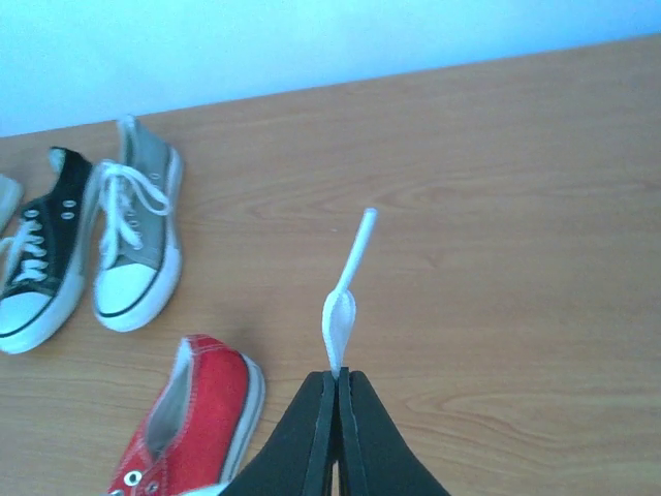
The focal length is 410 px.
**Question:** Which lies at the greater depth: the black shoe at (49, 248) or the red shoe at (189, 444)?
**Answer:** black shoe

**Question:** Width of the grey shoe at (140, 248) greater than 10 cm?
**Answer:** no

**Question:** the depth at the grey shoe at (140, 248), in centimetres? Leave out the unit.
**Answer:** 40.3

